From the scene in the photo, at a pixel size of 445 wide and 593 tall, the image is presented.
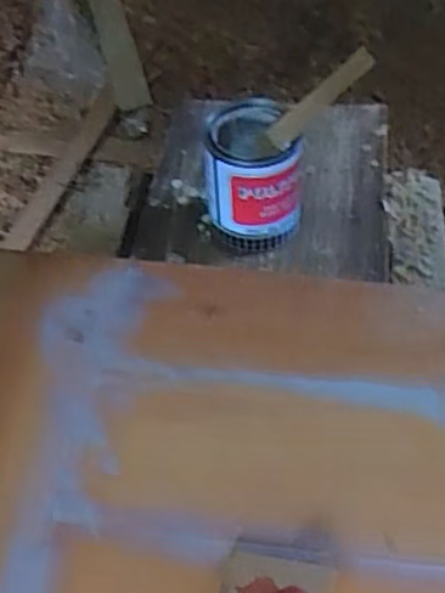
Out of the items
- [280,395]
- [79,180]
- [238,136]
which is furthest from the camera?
[79,180]

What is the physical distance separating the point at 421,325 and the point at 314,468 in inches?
7.47

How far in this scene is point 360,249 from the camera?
864 mm

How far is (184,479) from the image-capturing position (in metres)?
0.634

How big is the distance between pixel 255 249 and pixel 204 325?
0.165m

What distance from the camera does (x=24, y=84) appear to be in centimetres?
160.0

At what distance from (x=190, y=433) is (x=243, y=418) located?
0.165 ft

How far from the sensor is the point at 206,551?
1.910 feet

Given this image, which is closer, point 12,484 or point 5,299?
point 12,484

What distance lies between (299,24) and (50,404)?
46.56 inches

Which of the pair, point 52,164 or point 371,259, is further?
point 52,164

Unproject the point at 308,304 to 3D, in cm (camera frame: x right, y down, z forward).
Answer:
(8.8, 0.8, 75.6)

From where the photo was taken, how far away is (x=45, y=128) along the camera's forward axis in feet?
5.145

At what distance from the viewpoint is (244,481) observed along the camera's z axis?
63.3 centimetres

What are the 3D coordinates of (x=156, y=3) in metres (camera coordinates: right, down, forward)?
(-0.137, -0.617, 1.634)

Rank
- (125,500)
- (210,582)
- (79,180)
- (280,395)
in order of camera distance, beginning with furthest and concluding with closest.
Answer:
(79,180) > (280,395) > (125,500) > (210,582)

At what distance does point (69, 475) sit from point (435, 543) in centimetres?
31.3

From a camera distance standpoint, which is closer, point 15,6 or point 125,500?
point 125,500

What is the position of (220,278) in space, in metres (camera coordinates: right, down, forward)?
(-0.002, -0.018, 0.781)

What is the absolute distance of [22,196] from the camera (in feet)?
4.888

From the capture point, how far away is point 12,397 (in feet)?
2.310

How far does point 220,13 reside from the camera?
5.164ft

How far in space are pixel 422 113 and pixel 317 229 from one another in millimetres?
838
